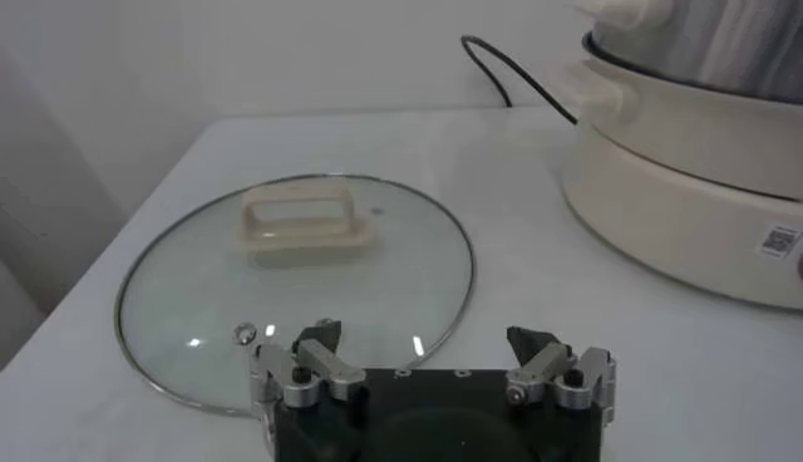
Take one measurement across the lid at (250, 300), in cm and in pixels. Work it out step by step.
True span ≈ 27.4 cm
Opposite edges: (118, 339), (467, 237)
Span in pixels = √((467 - 118)² + (339 - 237)²) = 364 px
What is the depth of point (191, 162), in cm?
50.0
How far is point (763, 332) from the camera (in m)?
0.282
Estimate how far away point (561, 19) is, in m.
0.570
